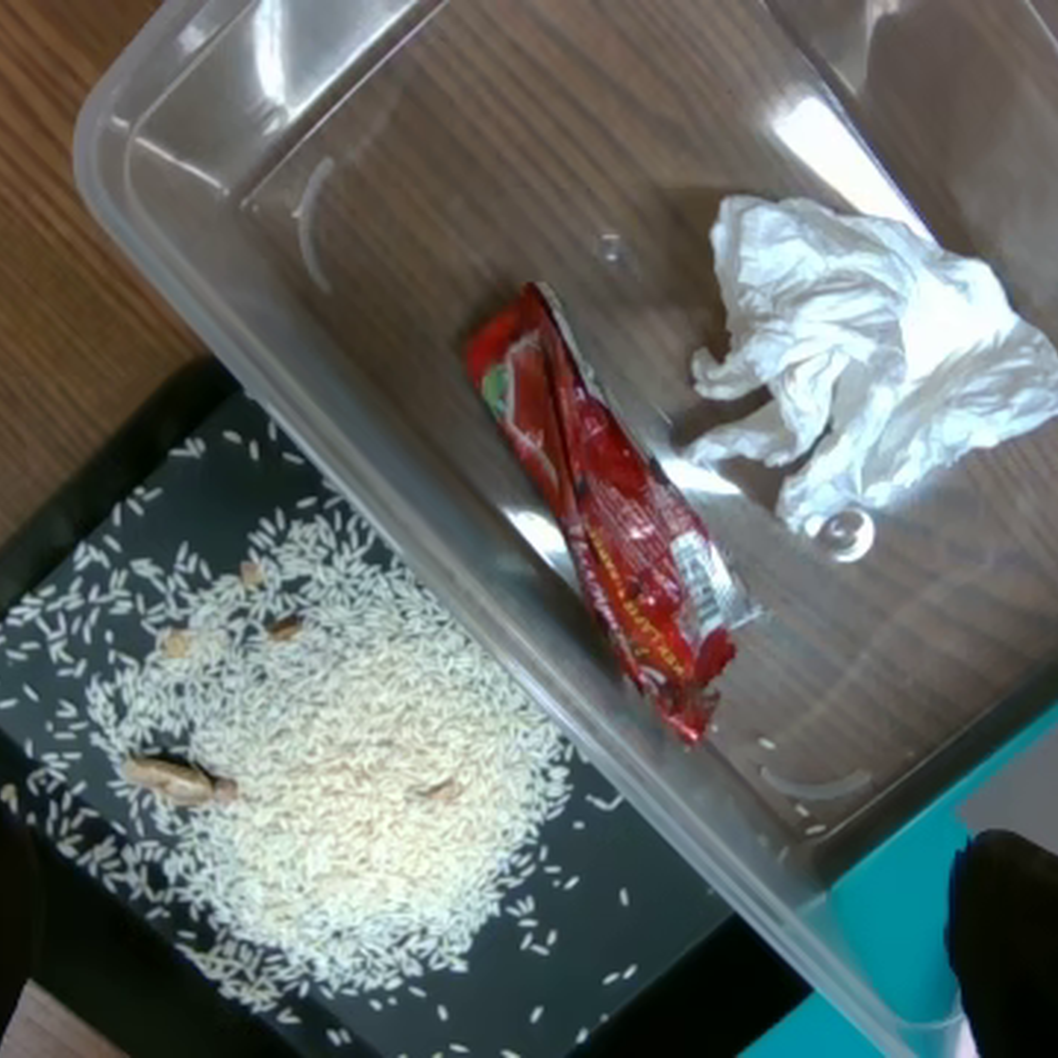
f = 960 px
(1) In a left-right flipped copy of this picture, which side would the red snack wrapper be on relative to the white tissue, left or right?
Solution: right
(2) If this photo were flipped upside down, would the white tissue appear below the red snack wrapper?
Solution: yes
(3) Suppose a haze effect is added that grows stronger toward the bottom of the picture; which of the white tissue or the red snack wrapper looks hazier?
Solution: the red snack wrapper
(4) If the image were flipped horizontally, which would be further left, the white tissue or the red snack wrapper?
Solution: the white tissue
